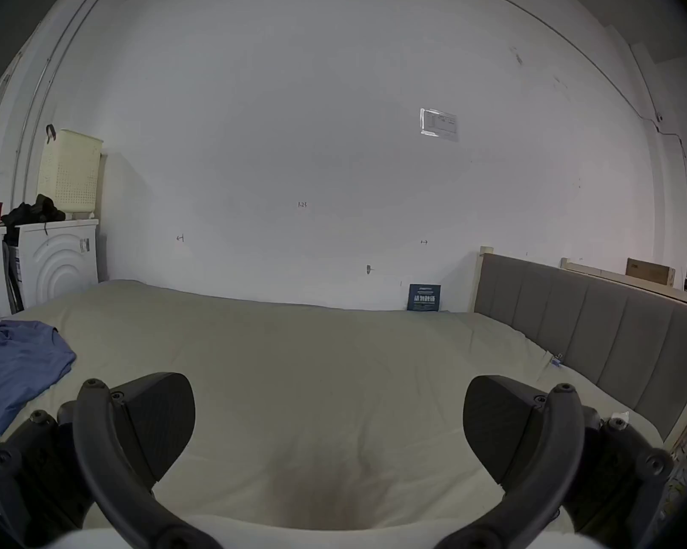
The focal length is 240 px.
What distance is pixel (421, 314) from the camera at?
Maybe 110.3 centimeters.
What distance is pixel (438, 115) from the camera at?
Maybe 103.6 centimeters.
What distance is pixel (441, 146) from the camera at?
Maybe 107.1 centimeters.
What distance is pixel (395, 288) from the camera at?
Maybe 119.3 centimeters.
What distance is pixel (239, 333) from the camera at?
Maybe 72.8 centimeters.
